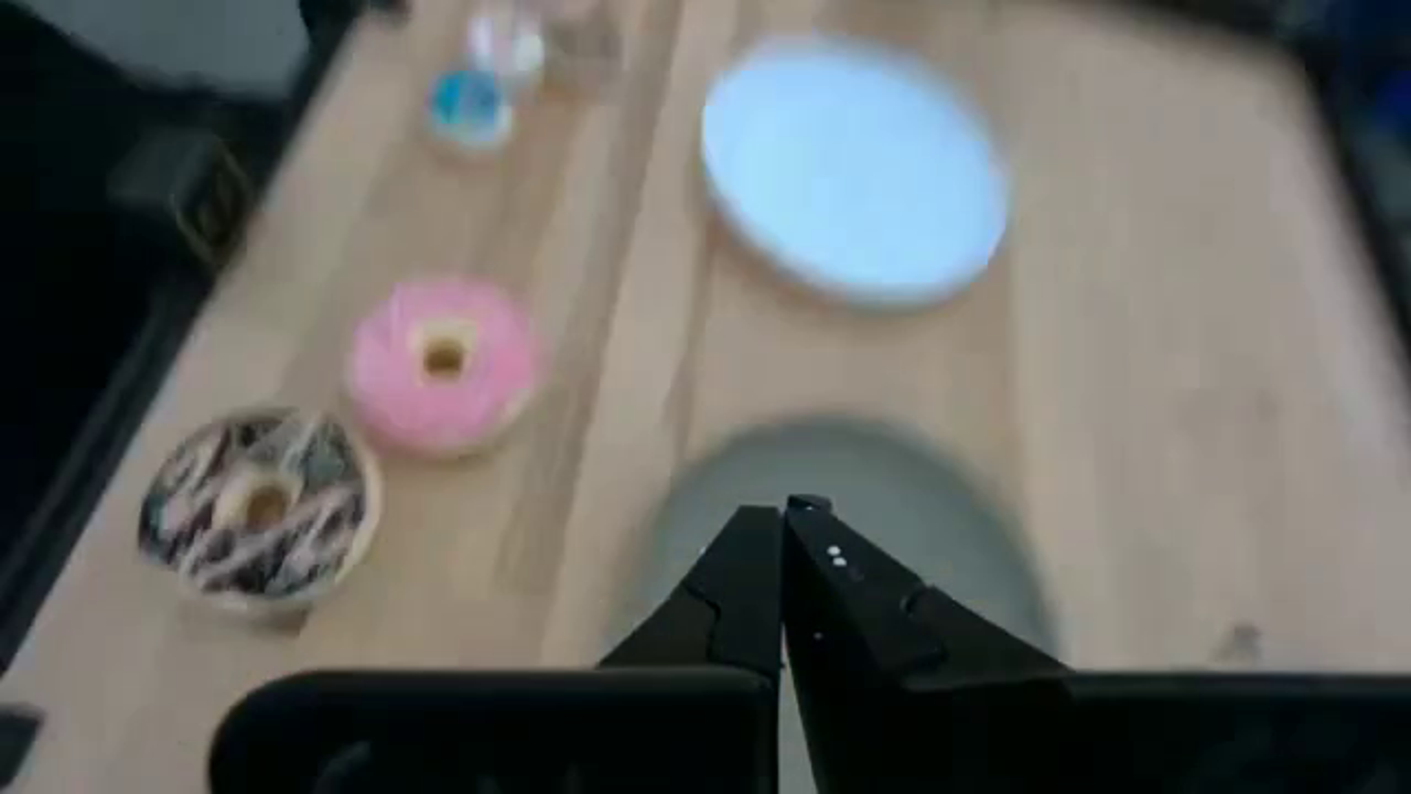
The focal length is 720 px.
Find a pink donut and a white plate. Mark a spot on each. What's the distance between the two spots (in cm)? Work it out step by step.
Pink donut: pixel (444, 362), depth: about 31.6 cm
White plate: pixel (854, 177), depth: about 42.8 cm
Gap in the image plane: about 23.6 cm
Depth gap = 42.8 - 31.6 = 11.2 cm
Straight-line distance = sqrt(gap in the image plane^2 + depth gap^2) = sqrt(23.6^2 + 11.2^2) = 26.1 cm
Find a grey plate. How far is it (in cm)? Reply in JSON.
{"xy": [905, 497], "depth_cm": 35.3}
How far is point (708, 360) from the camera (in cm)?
36.3
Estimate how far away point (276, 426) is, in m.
0.280
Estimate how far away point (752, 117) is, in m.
0.424
